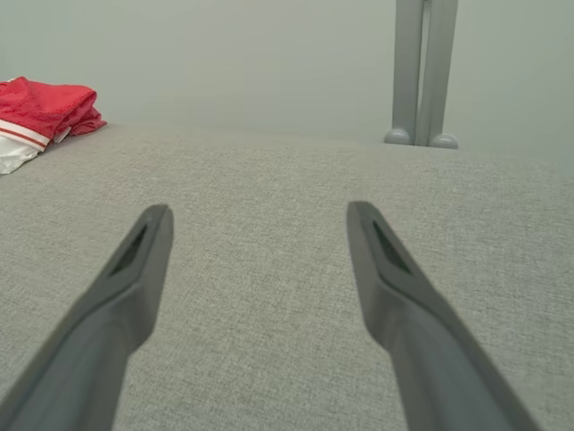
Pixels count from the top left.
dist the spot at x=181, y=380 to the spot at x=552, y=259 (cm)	21.5
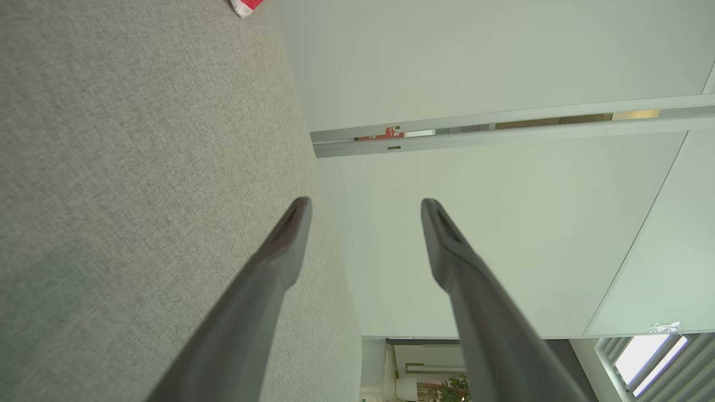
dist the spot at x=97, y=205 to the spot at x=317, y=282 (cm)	30.3
